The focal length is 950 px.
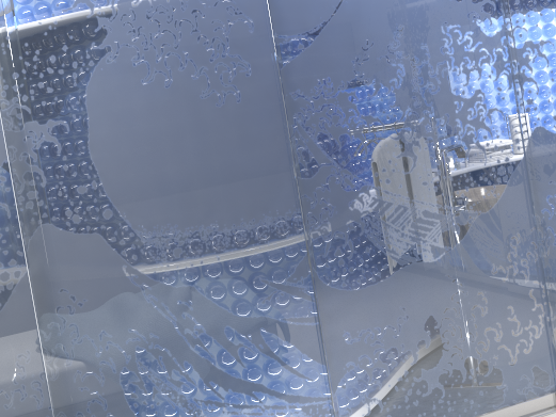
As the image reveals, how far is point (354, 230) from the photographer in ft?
12.5

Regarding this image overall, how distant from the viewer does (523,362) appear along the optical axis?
13.6 feet

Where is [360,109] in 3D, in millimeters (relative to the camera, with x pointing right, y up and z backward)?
(330, 399, -3799)

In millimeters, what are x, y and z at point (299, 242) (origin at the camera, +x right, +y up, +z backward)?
(83, -133, -3757)

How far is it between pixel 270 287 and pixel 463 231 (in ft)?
2.89

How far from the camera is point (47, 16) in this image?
10.9ft

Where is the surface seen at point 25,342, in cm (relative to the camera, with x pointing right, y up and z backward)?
(-91, -48, -340)

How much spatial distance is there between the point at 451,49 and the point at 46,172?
1745mm

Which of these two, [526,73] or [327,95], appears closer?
[327,95]

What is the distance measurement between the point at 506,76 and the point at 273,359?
1.55 m

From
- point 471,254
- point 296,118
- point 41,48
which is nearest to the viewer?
point 41,48

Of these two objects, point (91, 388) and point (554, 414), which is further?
point (554, 414)

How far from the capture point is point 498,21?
4.02m

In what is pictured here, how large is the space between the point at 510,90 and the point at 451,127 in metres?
0.33

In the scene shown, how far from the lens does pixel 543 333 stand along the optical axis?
4.19 metres

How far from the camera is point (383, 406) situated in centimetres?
391

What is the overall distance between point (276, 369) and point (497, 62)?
1.59m

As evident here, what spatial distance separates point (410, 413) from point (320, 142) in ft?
3.85

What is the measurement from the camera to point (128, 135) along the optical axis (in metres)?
3.47

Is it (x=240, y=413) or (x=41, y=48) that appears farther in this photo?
(x=240, y=413)

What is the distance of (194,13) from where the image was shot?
11.6 feet

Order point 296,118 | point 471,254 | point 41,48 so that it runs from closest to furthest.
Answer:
point 41,48, point 296,118, point 471,254

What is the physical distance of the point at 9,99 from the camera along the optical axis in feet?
10.8
